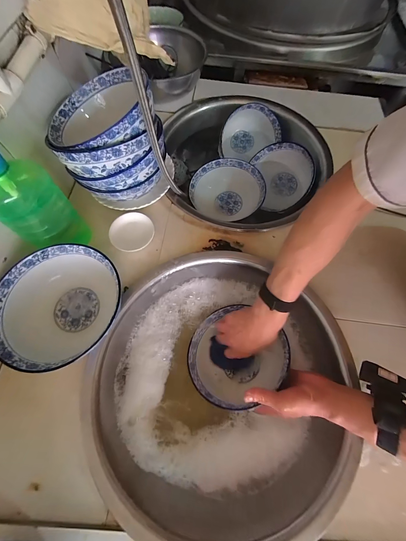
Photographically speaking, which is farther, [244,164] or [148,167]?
[244,164]

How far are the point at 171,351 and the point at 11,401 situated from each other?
284 mm

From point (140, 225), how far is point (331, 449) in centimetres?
55.5

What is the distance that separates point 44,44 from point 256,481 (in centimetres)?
85.3

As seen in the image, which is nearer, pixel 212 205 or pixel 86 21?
pixel 86 21

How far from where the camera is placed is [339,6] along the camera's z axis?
0.761 metres

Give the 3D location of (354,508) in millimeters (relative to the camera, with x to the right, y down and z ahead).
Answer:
(229, 357, 383)

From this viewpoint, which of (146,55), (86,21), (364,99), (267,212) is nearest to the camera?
(86,21)

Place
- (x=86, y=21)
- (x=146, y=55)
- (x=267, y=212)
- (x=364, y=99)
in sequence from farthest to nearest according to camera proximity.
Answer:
1. (x=364, y=99)
2. (x=267, y=212)
3. (x=146, y=55)
4. (x=86, y=21)

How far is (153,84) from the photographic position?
607mm

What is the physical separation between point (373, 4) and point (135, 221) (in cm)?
121.2

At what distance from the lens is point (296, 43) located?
2.668 ft

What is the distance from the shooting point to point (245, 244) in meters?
0.525

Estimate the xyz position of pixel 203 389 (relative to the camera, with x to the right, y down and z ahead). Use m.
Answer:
(0.001, 0.222, 0.461)

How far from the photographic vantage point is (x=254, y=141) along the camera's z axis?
76.8cm

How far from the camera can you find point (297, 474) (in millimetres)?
431

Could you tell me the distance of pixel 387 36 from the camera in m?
0.892

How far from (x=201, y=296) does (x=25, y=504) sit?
41.6 centimetres

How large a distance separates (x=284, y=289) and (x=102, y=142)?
365 mm

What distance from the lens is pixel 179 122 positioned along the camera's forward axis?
2.276ft

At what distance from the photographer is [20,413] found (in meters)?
0.422

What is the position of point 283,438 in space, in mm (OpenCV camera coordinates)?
(150, 309, 462)

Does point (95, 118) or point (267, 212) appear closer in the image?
point (95, 118)
